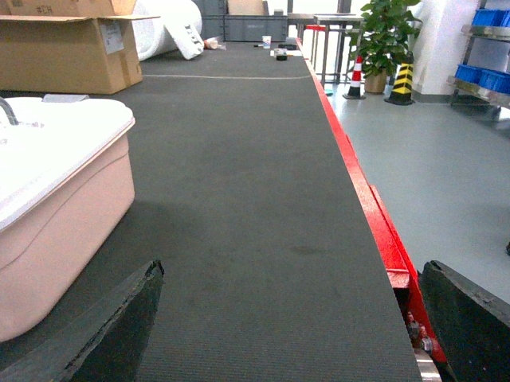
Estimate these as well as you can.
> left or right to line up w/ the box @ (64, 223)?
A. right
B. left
B. left
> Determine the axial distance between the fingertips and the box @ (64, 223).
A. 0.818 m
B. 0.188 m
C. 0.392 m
B. 0.188 m
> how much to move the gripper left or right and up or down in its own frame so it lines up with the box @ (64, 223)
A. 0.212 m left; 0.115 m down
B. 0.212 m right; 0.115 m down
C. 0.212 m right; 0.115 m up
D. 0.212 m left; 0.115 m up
A. 0.212 m left; 0.115 m down
